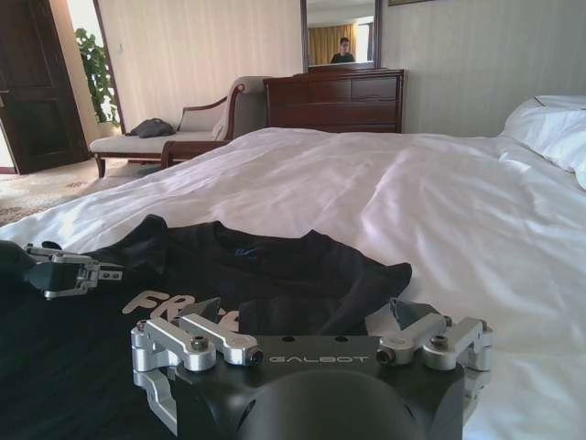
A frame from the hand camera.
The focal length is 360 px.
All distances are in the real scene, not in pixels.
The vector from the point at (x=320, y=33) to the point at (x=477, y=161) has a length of 2.77 meters.
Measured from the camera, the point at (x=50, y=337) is 0.35 meters away.
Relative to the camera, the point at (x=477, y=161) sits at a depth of 0.88 meters.
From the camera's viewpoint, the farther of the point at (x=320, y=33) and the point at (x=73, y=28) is the point at (x=73, y=28).
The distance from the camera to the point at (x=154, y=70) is 3.91 meters.
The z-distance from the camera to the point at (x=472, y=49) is 2.87 meters.
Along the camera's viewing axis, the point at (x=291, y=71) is 3.41 meters out.
